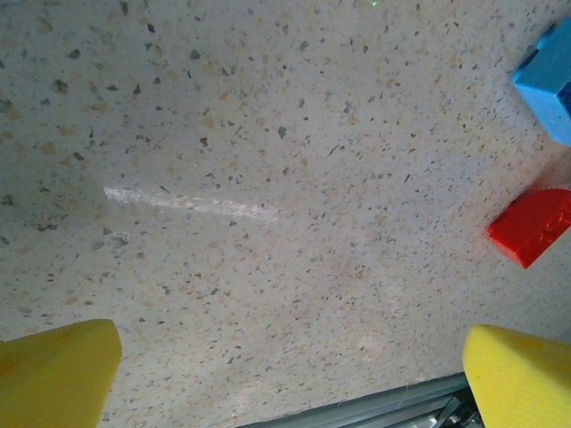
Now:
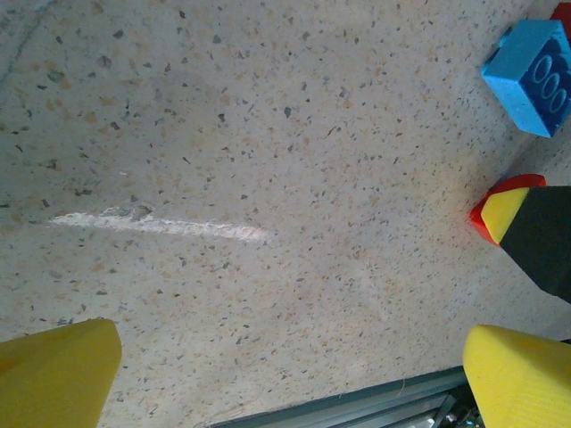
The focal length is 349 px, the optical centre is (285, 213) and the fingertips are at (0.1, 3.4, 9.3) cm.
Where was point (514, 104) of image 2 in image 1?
[549, 115]
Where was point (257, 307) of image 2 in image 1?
[250, 329]
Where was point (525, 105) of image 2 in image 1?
[561, 118]
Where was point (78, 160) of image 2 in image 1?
[38, 194]
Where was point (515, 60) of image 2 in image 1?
[555, 67]
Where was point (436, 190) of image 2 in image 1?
[452, 206]
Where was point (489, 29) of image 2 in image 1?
[527, 29]
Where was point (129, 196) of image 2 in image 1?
[101, 229]
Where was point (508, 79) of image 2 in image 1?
[545, 91]
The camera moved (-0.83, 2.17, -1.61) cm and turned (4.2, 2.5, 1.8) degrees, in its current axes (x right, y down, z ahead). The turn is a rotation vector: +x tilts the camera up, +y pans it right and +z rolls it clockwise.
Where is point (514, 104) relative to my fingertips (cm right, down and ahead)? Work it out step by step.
Match in image 1: (549, 115)
Lens distortion: small
Corrected for the turn = (549, 115) rotated by (-4.2, -2.5, -1.8) degrees = (519, 137)
Disparity in y = 137 − 104 = 33 px
Pixels from centre = 137 − 213 = -76 px
Depth = (focal length × move down − pixels from centre × move ahead) / disparity = (349 × 2.17 − (-76) × (-1.61)) / 33 = (757.33 − 122.36) / 33 = 634.97 / 33 = 19.2 cm
Right of the camera ≈ 12.8 cm
Down from the camera ≈ -6.1 cm
Offset = (right, down, depth) − fingertips = (12.8, -6.1, 19.2) − (0.1, 3.4, 9.3) = (12.7, -9.5, 9.9) cm
Would closing now pinch that exact spot? no
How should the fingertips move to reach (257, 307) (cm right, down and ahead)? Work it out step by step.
Match in image 1: (250, 329)
Lens distortion: small
Corrected for the turn = (250, 329) rotated by (-4.2, -2.5, -1.8) degrees = (238, 360)
Disparity in y = 360 − 307 = 53 px
Pixels from centre = 360 − 213 = 147 px
Depth = (focal length × move down − pixels from centre × move ahead) / disparity = (349 × 2.17 − 147 × (-1.61)) / 53 = (757.33 − (-236.67)) / 53 = 994 / 53 = 18.8 cm
Right of the camera = (x − centre x) × depth / focal length = (257 − 285) × 18.8 / 349 = -1.5 cm
Down from the camera = (y − centre y) × depth / focal length = (307 − 213) × 18.8 / 349 = 5.1 cm
Offset = (right, down, depth) − fingertips = (-1.5, 5.1, 18.8) − (0.1, 3.4, 9.3) = (-1.6, 1.7, 9.5) cm
Would closing now pinch that exact spot? no
